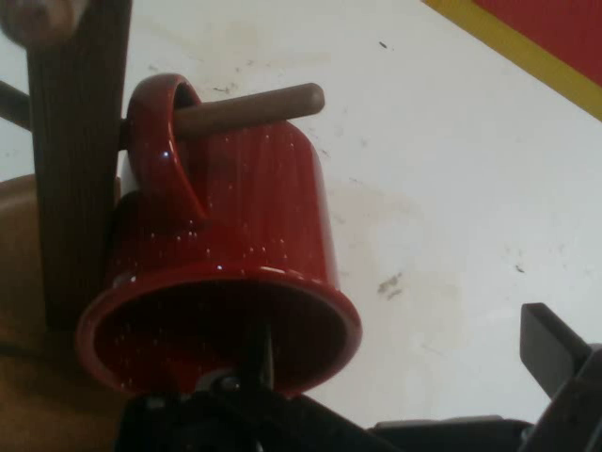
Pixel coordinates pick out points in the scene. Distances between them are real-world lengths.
line length the point at [39, 360] to the point at [235, 24]: 30.0 cm
pixel of the peg: [248, 108]
